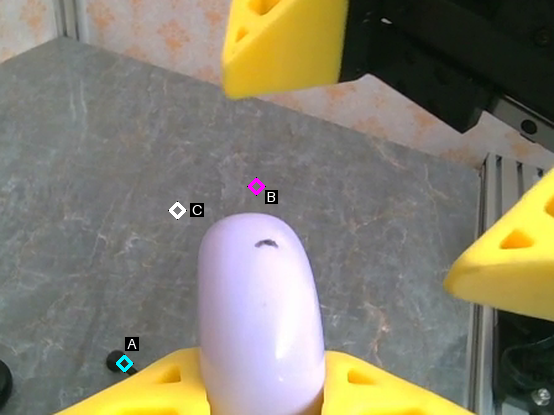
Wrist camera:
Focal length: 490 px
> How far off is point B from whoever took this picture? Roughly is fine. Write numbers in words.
twenty-three inches
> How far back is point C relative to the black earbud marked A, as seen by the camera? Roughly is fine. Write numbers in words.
six inches
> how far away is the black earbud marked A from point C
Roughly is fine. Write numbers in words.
eight inches
